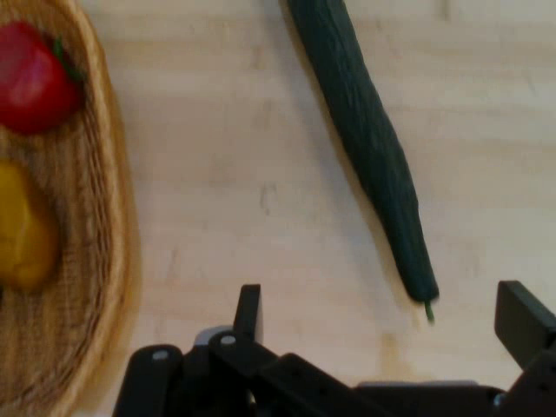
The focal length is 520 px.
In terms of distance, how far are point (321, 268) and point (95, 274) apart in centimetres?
16.3

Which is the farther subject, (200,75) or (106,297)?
(200,75)

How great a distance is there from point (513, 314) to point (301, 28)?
30.8 centimetres

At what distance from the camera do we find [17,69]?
14.39 inches

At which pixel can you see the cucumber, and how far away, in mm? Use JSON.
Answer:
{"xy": [369, 138], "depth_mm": 358}

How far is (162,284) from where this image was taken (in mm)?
386

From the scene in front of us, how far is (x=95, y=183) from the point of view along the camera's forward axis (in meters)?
0.402

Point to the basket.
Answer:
(108, 261)

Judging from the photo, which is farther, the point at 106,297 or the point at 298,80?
the point at 298,80

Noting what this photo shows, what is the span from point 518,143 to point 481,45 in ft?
0.282

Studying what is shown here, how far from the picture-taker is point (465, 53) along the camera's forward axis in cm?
41.1

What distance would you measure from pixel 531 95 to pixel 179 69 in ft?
0.910

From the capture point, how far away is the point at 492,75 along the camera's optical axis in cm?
40.2

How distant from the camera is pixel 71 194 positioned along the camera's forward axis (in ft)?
1.331

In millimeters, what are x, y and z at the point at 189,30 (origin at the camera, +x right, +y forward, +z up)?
(-76, 455, 153)

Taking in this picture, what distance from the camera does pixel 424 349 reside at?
13.58 inches

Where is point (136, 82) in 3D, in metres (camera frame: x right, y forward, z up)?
(-0.120, 0.446, 0.106)

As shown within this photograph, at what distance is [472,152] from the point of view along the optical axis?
1.264 ft
